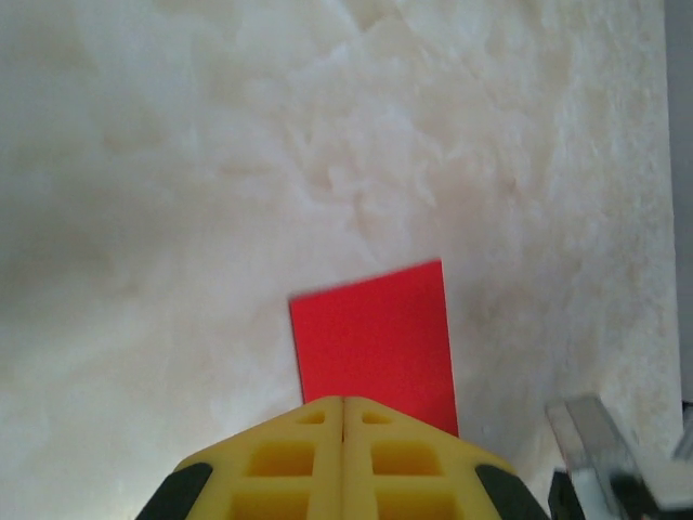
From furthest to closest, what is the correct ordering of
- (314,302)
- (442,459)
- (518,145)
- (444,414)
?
(518,145) > (444,414) > (314,302) > (442,459)

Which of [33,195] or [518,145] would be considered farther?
[518,145]

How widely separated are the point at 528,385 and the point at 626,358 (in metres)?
0.198

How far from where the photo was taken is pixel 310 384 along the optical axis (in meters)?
0.174

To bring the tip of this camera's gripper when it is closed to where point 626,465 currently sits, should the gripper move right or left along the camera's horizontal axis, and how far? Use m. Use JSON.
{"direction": "right", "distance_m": 0.101}

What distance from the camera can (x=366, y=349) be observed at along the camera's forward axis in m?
0.194

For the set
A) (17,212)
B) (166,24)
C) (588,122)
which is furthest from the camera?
(588,122)

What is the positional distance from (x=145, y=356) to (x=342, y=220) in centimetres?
9.4

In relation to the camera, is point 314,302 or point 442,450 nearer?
point 442,450

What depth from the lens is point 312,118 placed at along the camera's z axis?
0.571 feet

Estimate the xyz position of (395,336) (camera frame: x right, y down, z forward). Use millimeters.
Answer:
(27, 35, 207)

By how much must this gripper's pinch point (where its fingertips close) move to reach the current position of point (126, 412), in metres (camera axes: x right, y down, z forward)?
(-0.067, 0.012, 0.037)

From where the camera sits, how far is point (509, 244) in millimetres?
273

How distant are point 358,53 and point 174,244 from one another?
119 millimetres

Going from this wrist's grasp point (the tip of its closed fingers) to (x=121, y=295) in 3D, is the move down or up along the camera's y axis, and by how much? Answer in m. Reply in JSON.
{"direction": "up", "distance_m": 0.025}

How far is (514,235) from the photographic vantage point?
0.908 ft

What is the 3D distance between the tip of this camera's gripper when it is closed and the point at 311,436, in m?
0.022

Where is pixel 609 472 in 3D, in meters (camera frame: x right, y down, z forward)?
(0.096, 0.074, 0.149)

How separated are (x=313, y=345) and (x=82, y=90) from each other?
0.118 meters

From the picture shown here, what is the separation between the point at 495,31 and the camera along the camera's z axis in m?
0.261

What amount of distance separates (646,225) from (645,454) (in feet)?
1.280

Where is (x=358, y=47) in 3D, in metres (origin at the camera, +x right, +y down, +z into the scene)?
(0.009, -0.097, 0.190)

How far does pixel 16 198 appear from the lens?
0.371 ft

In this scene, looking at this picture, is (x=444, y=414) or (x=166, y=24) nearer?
(x=166, y=24)

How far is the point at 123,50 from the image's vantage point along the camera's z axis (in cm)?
12.9

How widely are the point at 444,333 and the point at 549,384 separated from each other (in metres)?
0.136

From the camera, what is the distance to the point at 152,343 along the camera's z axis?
0.135 meters
